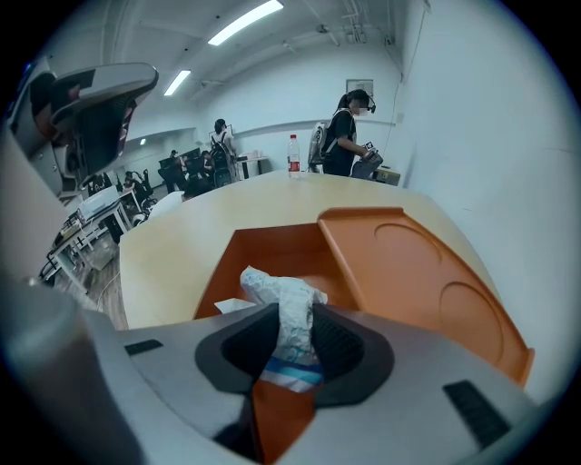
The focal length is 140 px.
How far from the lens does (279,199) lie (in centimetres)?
45.3

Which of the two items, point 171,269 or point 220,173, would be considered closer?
point 171,269

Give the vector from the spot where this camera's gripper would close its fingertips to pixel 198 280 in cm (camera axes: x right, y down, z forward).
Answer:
(-13.3, 1.5, 7.1)

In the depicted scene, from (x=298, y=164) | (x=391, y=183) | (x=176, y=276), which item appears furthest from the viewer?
(x=391, y=183)

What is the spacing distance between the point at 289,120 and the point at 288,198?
10.107 feet

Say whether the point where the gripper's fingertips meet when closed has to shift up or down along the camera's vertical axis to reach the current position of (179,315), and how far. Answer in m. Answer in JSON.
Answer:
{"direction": "down", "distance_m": 0.047}

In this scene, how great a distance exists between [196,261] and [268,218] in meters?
0.186

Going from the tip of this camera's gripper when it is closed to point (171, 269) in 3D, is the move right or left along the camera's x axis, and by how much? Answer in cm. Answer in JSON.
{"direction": "left", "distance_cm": 20.7}

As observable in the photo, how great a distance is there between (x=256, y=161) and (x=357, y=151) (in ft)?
9.940

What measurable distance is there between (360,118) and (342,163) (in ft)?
5.604

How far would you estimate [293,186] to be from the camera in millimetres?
588

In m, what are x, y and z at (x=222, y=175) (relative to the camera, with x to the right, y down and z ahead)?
(-1.286, -1.104, 2.290)

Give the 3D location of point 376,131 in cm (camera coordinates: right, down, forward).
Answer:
(144.6, -178.0, 180.6)

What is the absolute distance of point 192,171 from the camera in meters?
2.411

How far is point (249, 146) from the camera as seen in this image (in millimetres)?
3343

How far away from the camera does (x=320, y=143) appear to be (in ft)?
3.600

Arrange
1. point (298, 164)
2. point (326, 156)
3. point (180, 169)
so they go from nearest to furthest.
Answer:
point (298, 164) < point (326, 156) < point (180, 169)

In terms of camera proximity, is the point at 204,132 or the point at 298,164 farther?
the point at 204,132

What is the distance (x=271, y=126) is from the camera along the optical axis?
273.9cm

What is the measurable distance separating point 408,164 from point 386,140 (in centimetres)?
113.0

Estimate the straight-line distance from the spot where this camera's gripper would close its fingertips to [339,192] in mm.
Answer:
507

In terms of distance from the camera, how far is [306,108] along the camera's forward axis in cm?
216.1

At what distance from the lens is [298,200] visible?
1.442 feet

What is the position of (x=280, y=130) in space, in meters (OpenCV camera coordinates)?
(-0.273, -2.411, 2.714)

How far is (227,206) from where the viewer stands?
1.374 feet

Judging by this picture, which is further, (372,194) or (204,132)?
(204,132)

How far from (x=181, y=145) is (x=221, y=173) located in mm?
3355
